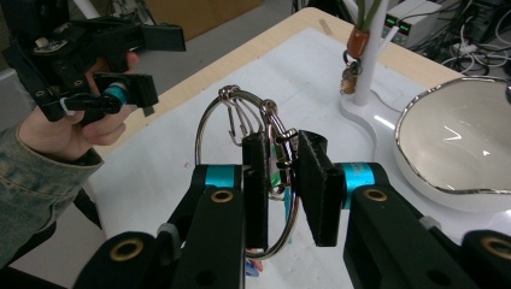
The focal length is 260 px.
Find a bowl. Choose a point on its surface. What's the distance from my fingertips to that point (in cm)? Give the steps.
Where the fingertips would meet: at (276, 164), depth: about 11.2 cm
Bowl: at (453, 128), depth: about 30.4 cm
Ahead = object depth - fingertip depth = 30.4 - 11.2 = 19.2 cm
Right of the fingertips: about 22.4 cm
Down from the fingertips: about -2.8 cm
Straight-line distance = sqrt(ahead^2 + right^2 + down^2) = sqrt(19.2^2 + 22.4^2 + (-2.8)^2) = 29.6 cm
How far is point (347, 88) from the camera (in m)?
0.37
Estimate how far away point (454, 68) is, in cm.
119.4
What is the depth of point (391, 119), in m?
0.36
